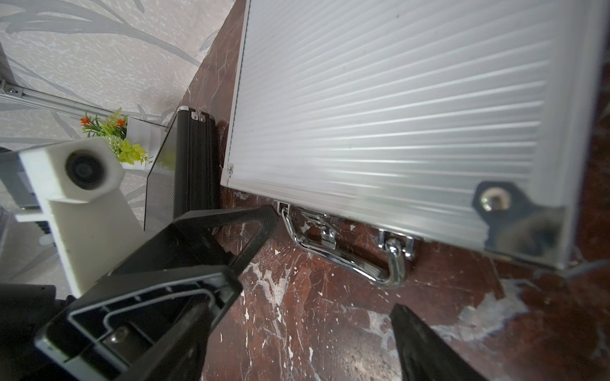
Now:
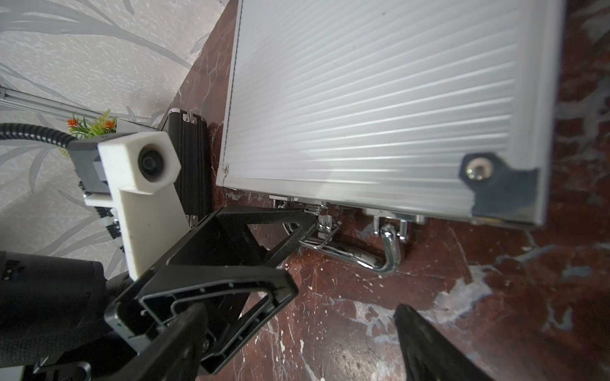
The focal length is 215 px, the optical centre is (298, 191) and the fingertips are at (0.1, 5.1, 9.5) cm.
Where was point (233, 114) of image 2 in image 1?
[238, 113]
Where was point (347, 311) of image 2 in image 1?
[360, 320]
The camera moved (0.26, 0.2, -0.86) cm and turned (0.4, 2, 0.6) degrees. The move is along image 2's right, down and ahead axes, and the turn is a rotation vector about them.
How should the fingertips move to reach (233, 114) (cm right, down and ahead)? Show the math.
Match in image 1: (238, 113)
Lens distortion: small
Corrected for the turn = (238, 113) rotated by (-0.4, -2, -0.6) degrees = (229, 115)
Shift in x = 229 - 233 = -4 px, too small to triangulate
Depth by eye ≈ 21.7 cm
Right of the camera ≈ -6.6 cm
Down from the camera ≈ -7.3 cm
From the fingertips = (right, down, depth) - fingertips = (-6.6, -7.3, 21.7) - (0.1, 5.1, 9.5) = (-6.7, -12.4, 12.2) cm
Between the fingers? no
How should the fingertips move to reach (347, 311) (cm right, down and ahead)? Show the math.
Match in image 1: (360, 320)
Lens distortion: small
Corrected for the turn = (360, 320) rotated by (-0.4, -2, -0.6) degrees = (354, 320)
Shift in y = 320 - 311 = 9 px, too small to triangulate
Depth by eye ≈ 16.3 cm
Right of the camera ≈ 3.8 cm
Down from the camera ≈ 8.5 cm
From the fingertips = (right, down, depth) - fingertips = (3.8, 8.5, 16.3) - (0.1, 5.1, 9.5) = (3.7, 3.4, 6.8) cm
Between the fingers? no
